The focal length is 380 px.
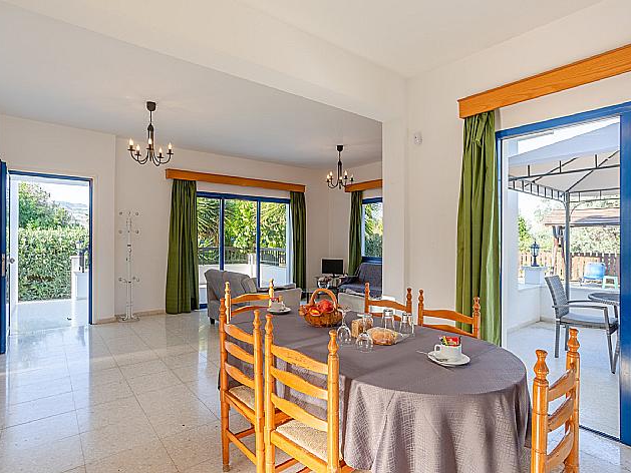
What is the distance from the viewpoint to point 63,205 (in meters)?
7.05

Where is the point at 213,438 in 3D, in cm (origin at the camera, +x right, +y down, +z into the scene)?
(-69, 137, 261)

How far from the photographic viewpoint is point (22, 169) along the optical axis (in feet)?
17.6

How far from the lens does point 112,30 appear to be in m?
2.23

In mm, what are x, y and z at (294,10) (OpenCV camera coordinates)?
(-143, -1545, 2627)

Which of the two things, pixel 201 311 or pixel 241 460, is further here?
pixel 201 311

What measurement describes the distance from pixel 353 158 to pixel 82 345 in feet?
18.0

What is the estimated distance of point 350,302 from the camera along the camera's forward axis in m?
3.91

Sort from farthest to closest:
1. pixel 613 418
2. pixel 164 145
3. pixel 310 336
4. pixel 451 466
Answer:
pixel 164 145 > pixel 613 418 > pixel 310 336 > pixel 451 466

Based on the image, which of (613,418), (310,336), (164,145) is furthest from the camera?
(164,145)

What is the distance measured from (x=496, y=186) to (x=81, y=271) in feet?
25.0

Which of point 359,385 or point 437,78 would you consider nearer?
point 359,385

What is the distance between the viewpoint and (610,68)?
7.85 feet

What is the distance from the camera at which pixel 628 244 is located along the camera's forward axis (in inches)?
98.2

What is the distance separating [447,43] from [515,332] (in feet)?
8.97

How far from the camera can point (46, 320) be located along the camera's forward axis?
6346 mm

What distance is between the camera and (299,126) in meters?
5.50

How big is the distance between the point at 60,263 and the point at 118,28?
647 cm

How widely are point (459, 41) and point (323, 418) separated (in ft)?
9.53

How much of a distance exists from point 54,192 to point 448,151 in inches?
272

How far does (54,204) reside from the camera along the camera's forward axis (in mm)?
7054

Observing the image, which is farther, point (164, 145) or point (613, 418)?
point (164, 145)

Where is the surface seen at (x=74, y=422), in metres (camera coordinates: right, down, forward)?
(-1.76, 1.36, 2.84)
